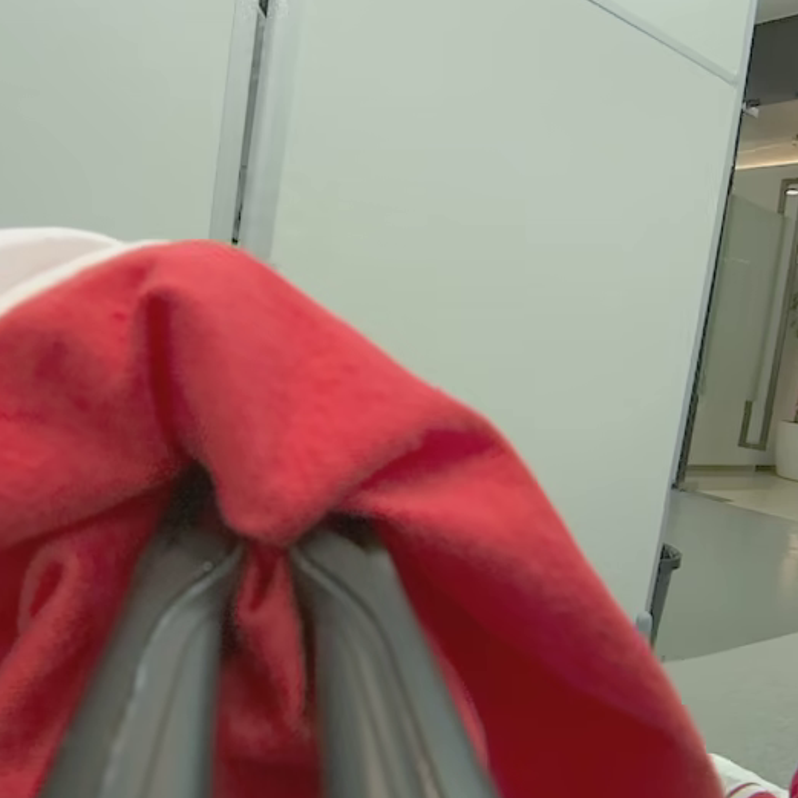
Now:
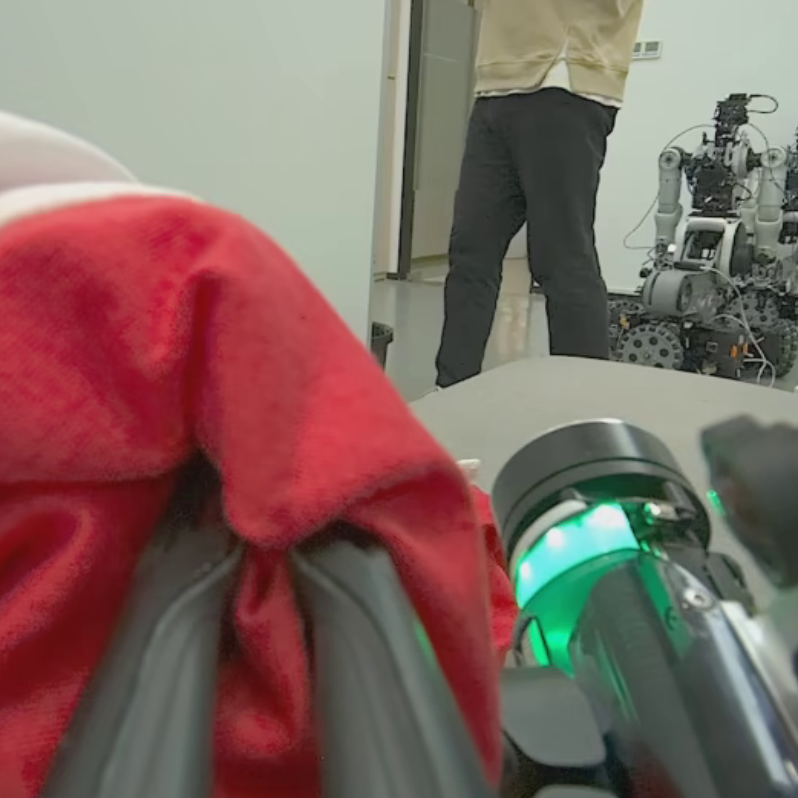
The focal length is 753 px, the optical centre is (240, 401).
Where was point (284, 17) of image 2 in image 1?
[610, 238]
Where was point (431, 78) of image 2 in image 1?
[727, 281]
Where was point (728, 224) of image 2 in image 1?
out of view
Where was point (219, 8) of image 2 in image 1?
[550, 228]
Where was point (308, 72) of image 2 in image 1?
[627, 290]
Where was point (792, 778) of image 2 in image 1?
out of view
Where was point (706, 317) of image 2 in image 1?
out of view
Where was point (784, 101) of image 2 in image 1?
out of view
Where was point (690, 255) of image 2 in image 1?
out of view
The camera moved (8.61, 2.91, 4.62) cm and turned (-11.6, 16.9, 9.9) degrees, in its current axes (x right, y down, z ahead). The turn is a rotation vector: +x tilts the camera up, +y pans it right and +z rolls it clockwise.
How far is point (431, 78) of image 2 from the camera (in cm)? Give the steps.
Match in image 1: (727, 281)
Lens distortion: small
Corrected for the turn = (727, 281) rotated by (11.6, -16.9, -9.9) degrees = (438, 83)
Parallax in x = 438 − 431 = 7 px, too small to triangulate
Depth ≈ 421.1 cm
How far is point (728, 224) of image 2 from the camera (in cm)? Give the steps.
Match in image 1: out of view, so can't triangulate
Depth ≈ 251.8 cm
